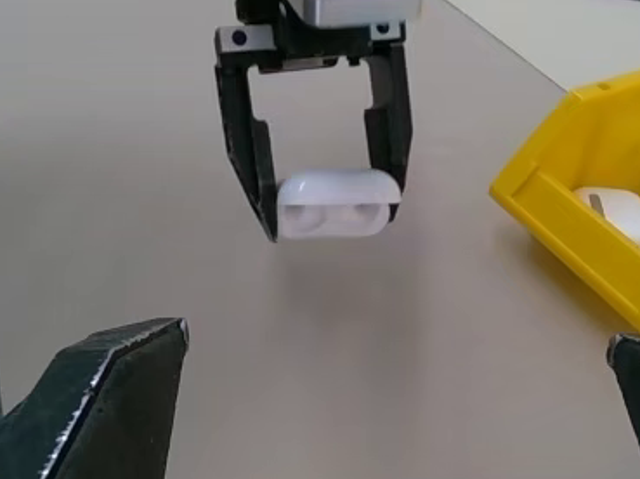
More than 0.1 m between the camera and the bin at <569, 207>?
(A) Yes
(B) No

A

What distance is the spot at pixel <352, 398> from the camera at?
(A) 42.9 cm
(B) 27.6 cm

B

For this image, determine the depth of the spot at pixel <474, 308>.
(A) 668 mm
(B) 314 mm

B

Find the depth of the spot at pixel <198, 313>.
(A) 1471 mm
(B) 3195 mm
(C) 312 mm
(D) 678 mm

C

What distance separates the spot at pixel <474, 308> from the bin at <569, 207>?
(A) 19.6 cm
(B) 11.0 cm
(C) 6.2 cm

C

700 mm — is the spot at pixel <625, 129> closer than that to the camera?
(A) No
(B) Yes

B

